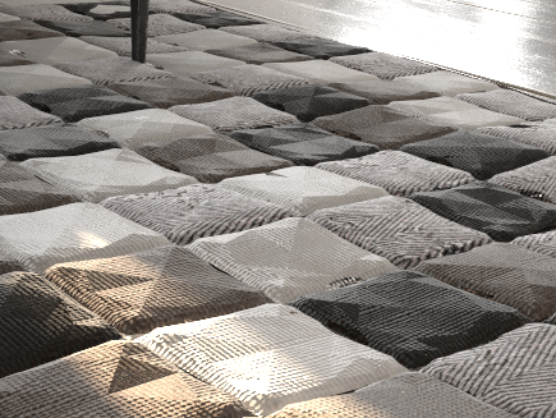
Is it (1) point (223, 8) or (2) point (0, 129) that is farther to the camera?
(1) point (223, 8)

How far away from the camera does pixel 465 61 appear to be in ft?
4.85

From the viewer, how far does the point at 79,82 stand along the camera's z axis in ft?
3.83

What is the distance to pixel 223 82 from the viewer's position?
1196mm

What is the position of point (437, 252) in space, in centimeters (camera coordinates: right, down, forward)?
(11, 3, 75)

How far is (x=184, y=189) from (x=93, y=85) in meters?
0.35

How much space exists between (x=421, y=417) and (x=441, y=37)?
118cm

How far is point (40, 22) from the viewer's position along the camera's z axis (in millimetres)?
1451

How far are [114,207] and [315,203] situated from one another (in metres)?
0.14

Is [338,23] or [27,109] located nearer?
[27,109]

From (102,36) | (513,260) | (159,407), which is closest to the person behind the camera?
(159,407)

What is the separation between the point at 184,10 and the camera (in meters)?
1.61

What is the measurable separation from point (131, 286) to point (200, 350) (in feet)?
0.29

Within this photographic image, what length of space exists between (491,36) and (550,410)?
1226 millimetres

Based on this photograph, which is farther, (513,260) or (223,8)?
(223,8)

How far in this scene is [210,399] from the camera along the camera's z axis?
537 millimetres

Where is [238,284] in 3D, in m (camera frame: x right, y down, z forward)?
(-0.02, 0.05, 0.68)

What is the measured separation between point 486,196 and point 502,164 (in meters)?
0.09

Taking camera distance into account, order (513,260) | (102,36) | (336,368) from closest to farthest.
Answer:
(336,368)
(513,260)
(102,36)

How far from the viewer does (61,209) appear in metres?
0.79

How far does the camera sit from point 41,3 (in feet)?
5.56

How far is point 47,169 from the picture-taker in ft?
2.91

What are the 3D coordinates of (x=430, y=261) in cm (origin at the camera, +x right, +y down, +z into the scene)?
(10, 3, 73)
